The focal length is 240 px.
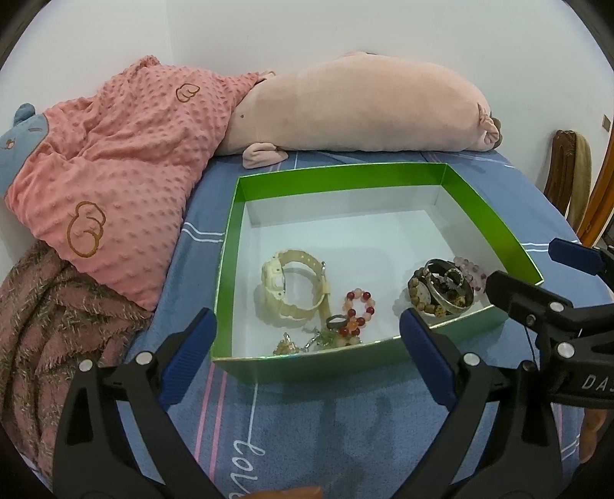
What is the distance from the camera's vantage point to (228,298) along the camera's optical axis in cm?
16.7

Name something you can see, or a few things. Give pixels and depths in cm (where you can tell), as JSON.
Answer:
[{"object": "small ring", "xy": [337, 319]}, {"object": "red bead bracelet", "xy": [359, 303]}, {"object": "pink dotted blanket", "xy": [115, 184], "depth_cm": 20.5}, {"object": "brown throw", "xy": [50, 326]}, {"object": "long pink plush pillow", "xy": [365, 111], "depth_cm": 36.8}, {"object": "cream watch", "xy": [294, 286], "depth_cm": 23.5}]

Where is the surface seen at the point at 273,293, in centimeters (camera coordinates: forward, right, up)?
(19.1, -2.8, -4.1)

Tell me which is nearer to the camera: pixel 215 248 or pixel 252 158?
pixel 215 248

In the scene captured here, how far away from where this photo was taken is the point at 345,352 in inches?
4.74

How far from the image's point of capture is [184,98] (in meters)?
0.332

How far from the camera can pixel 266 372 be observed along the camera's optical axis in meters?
0.137

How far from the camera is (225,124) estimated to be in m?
0.392

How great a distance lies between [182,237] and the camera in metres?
0.280

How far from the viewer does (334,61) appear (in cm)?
39.5

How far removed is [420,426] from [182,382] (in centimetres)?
17.6

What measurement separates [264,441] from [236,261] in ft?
0.522

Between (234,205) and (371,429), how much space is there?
9.17 inches

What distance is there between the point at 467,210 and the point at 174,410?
0.378 meters

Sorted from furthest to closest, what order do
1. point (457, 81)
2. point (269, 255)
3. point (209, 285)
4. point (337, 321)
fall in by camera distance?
1. point (457, 81)
2. point (269, 255)
3. point (209, 285)
4. point (337, 321)

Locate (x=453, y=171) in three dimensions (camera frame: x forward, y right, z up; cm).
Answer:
(25.3, 19.0, 9.5)

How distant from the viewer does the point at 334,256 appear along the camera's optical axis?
0.261 metres

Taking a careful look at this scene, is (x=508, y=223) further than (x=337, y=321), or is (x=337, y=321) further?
(x=508, y=223)
